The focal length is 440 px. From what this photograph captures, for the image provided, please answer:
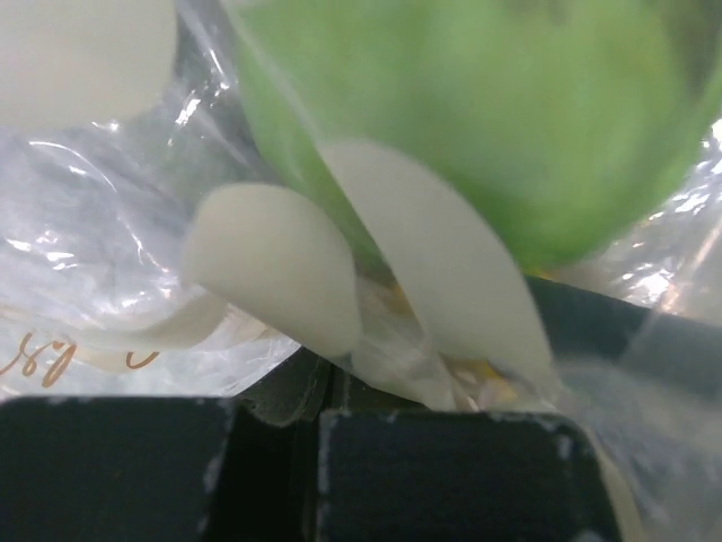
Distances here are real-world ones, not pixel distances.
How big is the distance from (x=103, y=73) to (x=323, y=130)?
54mm

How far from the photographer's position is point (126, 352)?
0.15 meters

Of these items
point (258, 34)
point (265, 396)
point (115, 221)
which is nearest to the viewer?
point (265, 396)

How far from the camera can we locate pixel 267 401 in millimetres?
78

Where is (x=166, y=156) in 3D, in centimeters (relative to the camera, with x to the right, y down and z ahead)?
(-5.3, -3.2, 11.9)

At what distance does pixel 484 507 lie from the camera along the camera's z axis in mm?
29

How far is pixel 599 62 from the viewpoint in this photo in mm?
106

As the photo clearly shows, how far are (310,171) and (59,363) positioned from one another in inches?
4.46

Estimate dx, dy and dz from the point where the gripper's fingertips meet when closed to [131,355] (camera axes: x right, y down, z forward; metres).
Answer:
(-0.074, 0.011, 0.004)

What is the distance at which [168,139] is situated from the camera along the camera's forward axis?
0.385ft

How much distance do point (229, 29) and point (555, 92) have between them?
7.9 cm

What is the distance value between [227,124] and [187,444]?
0.10 meters

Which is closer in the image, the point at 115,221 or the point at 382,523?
the point at 382,523

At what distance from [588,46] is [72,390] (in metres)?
0.20

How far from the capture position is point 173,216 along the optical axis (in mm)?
127

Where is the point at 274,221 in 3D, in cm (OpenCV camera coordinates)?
(-2.2, -1.4, 11.6)

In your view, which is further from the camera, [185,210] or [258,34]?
[185,210]

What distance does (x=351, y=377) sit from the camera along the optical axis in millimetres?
92

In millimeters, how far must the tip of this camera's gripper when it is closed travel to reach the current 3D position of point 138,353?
72

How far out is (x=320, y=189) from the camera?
11.7 cm

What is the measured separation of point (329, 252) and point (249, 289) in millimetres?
24

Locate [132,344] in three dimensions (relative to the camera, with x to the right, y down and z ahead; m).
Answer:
(-0.077, 0.024, 0.148)

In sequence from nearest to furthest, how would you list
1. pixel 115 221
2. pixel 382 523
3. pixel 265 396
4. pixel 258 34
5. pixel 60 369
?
pixel 382 523, pixel 265 396, pixel 258 34, pixel 115 221, pixel 60 369

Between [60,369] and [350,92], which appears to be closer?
[350,92]

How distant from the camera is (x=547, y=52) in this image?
103mm

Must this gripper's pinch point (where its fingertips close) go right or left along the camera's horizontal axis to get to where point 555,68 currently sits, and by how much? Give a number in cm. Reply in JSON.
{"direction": "right", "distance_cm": 5.3}
